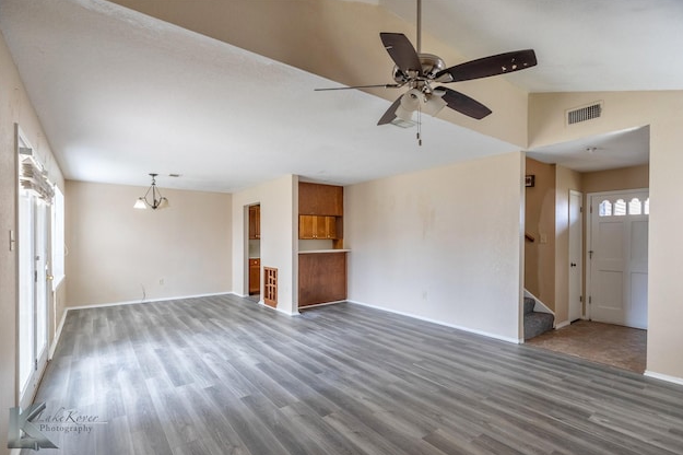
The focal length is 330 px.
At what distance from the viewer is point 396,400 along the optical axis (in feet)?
8.77

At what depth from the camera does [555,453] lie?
2.01 m

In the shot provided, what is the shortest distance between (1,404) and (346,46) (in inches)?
119

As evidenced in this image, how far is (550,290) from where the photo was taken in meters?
4.85

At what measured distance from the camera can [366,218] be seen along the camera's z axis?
6.43 meters

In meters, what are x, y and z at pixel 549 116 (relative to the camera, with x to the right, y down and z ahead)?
(2.50, -1.33, 3.91)

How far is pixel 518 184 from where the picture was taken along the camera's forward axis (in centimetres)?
412

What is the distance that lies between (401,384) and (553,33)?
319 centimetres

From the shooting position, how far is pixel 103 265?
633 cm

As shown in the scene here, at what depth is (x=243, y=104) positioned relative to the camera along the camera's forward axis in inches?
106

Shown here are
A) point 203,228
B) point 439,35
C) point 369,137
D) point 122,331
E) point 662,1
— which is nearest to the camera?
point 662,1

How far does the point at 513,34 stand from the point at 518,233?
7.63 feet

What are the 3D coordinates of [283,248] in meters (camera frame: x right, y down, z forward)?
(-1.04, 0.39, 5.89)

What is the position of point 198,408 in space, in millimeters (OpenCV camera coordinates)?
(-1124, 1423, 2571)

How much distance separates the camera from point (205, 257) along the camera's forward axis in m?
7.51

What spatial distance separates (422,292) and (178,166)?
14.1 feet

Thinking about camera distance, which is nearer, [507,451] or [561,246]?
[507,451]

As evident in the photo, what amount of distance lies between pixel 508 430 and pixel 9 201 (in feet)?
11.5

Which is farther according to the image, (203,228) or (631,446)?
(203,228)

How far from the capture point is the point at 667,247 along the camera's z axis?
3.08 meters

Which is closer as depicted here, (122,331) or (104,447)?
(104,447)

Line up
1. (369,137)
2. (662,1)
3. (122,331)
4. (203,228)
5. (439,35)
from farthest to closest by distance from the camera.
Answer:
(203,228)
(122,331)
(369,137)
(439,35)
(662,1)

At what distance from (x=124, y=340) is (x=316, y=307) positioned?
3047 millimetres
